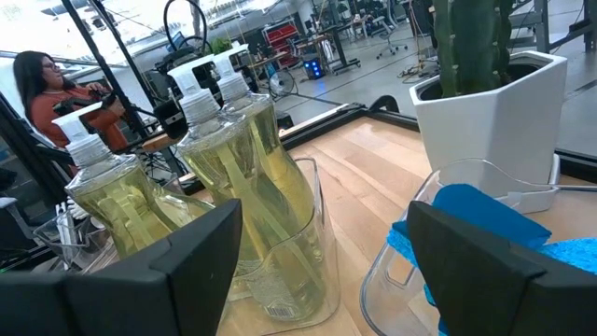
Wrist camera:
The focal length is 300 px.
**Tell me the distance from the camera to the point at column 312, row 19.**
Approx. 432.8cm

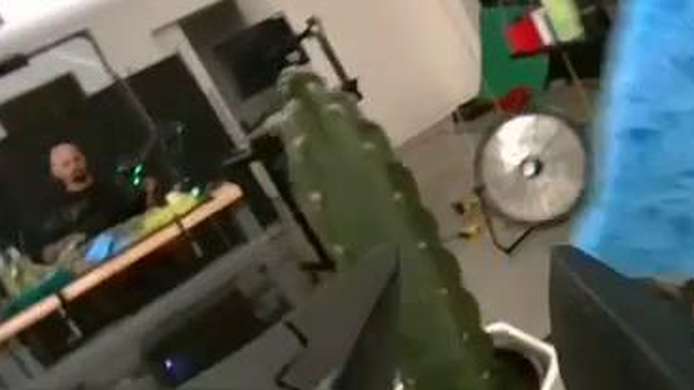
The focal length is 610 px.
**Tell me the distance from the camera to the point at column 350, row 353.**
Approx. 6.7cm

